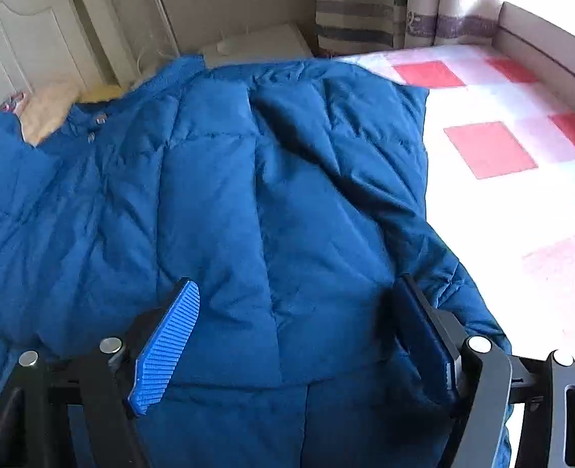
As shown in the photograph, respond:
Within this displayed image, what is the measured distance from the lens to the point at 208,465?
0.091m

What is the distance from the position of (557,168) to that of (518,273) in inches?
3.99

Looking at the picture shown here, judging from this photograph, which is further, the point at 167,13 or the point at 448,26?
the point at 167,13

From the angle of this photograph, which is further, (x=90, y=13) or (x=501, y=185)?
(x=90, y=13)

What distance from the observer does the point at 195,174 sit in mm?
158

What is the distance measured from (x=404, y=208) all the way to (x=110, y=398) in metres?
0.124

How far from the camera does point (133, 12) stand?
69.9 cm

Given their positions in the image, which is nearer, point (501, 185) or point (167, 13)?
point (501, 185)

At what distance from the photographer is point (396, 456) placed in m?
0.085

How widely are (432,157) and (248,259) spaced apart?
5.42 inches

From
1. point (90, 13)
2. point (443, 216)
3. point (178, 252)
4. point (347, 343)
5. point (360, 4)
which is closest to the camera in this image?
point (347, 343)

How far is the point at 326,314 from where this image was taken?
115mm

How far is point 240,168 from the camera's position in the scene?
0.155 metres

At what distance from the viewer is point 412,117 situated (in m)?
0.171

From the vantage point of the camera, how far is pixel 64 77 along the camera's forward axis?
77.4 cm

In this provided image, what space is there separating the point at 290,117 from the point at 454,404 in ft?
0.502

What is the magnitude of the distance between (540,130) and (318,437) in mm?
258

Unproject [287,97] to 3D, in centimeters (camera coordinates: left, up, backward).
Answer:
(0.0, 8.1, -17.5)

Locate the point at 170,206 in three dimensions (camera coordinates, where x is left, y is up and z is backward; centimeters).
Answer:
(6.0, 1.3, -15.2)

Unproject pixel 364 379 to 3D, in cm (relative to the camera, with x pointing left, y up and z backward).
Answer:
(-2.8, -5.4, -10.5)

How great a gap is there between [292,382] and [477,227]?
0.406ft

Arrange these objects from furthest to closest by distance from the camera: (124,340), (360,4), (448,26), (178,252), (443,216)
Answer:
(360,4), (448,26), (443,216), (178,252), (124,340)

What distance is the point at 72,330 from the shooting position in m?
0.121
